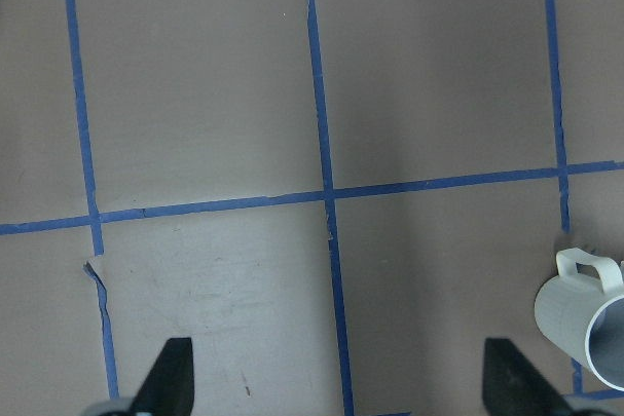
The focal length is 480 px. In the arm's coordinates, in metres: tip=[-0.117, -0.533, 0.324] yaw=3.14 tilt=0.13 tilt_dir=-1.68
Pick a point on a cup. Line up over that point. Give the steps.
Cup: at (587, 316)
Spot straight below the gripper: (308, 238)
Error right in the picture ≈ 0.234 m
Error up in the picture ≈ -0.062 m
Picture right, in the arm's axes = (cos(yaw), sin(yaw)) = (cos(3.14), sin(3.14)) = (-1.000, 0.002)
Picture up, in the arm's axes = (-sin(yaw), cos(yaw)) = (-0.002, -1.000)
Move = error right · picture right + error up · picture up = 0.234 · (-1.000, 0.002) + (-0.062) · (-0.002, -1.000) = (-0.234, 0.062) m
New position = tip + move = (-0.117, -0.533) + (-0.234, 0.062) = (-0.351, -0.471) m
Distance to move = √((-0.234)² + 0.062²) = 0.242 m
Lined up already (within 0.02 m)? 0.242 ≥ 0.02, so no
